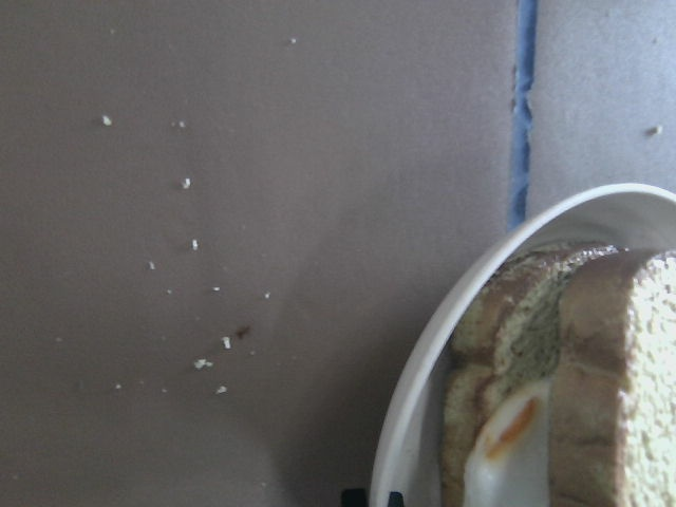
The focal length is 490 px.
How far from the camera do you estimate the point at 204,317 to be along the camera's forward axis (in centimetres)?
16.8

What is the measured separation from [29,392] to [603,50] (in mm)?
289

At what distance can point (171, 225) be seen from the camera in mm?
162

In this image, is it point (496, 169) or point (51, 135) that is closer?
point (51, 135)

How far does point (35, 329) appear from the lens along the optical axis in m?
0.147

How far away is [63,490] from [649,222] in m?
0.246

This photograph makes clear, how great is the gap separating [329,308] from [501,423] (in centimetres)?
7.1

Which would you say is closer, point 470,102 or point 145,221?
point 145,221

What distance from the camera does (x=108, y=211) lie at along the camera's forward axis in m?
0.153

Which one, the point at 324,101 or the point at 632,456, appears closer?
the point at 632,456

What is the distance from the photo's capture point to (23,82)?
142mm

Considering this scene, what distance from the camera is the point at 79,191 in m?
0.150

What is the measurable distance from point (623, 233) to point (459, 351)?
102 millimetres

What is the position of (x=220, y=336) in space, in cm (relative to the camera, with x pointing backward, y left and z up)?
(-17.0, 4.1, -2.8)

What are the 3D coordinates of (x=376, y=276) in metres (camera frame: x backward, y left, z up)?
(-0.195, -0.015, -0.008)

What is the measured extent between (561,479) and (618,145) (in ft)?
0.598

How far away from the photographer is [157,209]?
0.524ft

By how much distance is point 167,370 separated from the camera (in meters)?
0.163

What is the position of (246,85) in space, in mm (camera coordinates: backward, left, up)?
(-170, 32, 59)

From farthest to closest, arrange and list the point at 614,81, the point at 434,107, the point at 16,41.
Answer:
the point at 614,81 → the point at 434,107 → the point at 16,41

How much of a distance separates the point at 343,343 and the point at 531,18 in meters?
0.172

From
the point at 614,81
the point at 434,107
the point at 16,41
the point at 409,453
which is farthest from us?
the point at 614,81

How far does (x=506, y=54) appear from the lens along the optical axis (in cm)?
22.0
